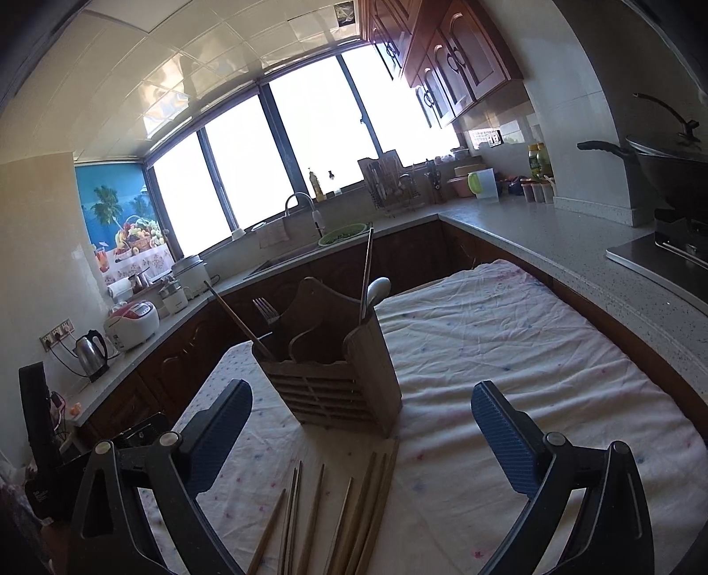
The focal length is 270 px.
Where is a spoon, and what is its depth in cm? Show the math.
Location: (376, 288)
Edges: (366, 300), (389, 280)
Apparent span = √((389 - 366)² + (300 - 280)²) = 30 px
Real span ≈ 3.2 cm
Depth = focal length · real span / apparent span = 270 · 3.2 / 30 = 28.8 cm
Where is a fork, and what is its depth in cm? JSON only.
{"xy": [265, 309], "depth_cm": 34.4}
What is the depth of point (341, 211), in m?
1.761
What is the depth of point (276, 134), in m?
1.727
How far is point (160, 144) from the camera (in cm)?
165.9
